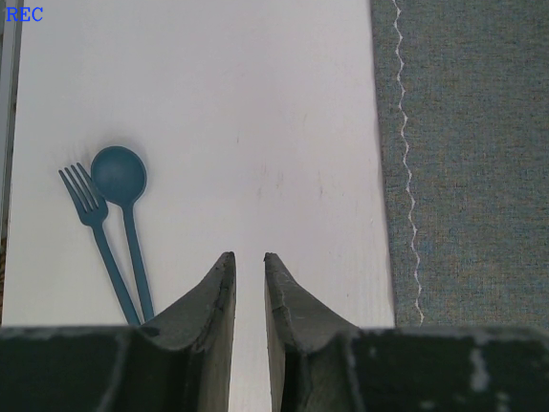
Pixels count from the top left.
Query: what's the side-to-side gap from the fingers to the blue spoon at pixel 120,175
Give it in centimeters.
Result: 9.9 centimeters to the left.
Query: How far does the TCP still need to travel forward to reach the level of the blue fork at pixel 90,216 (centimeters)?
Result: About 10.5 centimeters.
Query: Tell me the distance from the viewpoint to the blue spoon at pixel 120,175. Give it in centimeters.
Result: About 28.1 centimeters.
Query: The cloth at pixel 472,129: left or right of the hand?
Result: Right.
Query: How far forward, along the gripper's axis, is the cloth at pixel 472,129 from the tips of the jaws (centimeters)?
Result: About 16.4 centimeters.
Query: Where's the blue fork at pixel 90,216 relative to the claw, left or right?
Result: Left.
